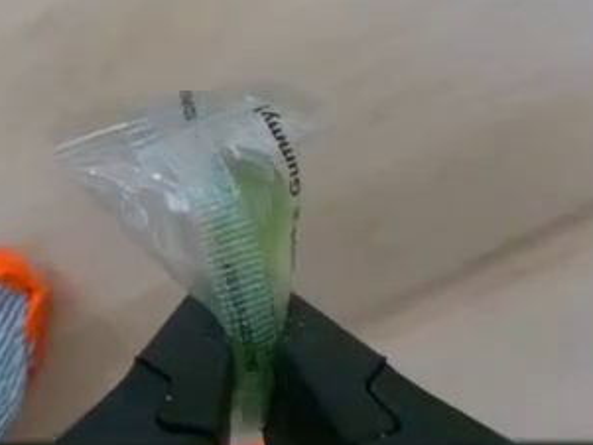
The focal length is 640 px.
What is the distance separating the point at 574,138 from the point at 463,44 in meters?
0.033

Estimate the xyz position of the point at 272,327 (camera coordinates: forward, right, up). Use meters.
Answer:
(0.089, -0.004, -0.014)

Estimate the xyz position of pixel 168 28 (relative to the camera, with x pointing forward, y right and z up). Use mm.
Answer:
(158, -33, 50)

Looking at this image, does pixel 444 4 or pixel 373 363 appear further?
pixel 444 4

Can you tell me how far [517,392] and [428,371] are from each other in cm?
2.2

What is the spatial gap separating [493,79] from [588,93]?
21mm

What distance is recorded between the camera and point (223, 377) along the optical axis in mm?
72

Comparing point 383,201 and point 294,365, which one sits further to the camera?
point 383,201

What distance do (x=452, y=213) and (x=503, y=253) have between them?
1.6cm

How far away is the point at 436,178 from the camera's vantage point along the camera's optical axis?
163 millimetres

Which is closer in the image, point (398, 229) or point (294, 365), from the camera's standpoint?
point (294, 365)

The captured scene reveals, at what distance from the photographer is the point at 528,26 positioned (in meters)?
0.155

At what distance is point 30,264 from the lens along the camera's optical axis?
0.569ft

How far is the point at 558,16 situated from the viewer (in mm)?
154

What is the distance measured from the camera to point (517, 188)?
0.163 meters

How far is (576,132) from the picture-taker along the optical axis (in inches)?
6.27

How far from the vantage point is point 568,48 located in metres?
0.155

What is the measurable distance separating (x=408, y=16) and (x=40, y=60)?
0.095 m

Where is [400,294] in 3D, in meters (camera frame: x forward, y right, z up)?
(0.170, 0.025, -0.018)

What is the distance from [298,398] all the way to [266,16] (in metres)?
0.108

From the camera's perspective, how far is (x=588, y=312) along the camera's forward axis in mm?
168
